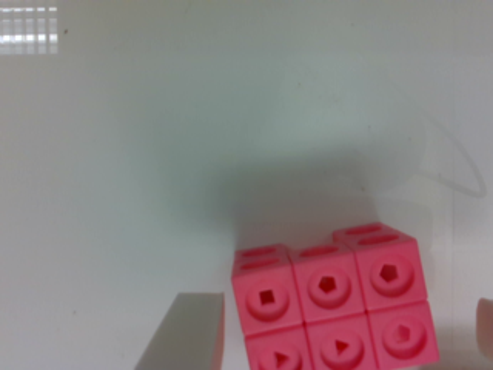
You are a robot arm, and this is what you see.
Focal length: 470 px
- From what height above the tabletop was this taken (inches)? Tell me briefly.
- It's 7.2in up.
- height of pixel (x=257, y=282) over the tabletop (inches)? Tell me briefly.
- Its height is 1.5in.
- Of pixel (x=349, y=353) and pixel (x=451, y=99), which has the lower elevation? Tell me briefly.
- It's pixel (x=451, y=99).
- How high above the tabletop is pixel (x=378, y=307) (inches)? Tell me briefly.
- Its height is 1.5in.
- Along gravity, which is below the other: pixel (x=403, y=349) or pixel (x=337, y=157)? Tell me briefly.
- Pixel (x=337, y=157) is lower.
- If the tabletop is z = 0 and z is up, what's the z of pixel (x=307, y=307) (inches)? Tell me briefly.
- Its height is 1.5in.
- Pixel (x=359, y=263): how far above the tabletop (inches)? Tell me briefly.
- It's 1.5in up.
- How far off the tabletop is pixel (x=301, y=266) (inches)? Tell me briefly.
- Its height is 1.5in.
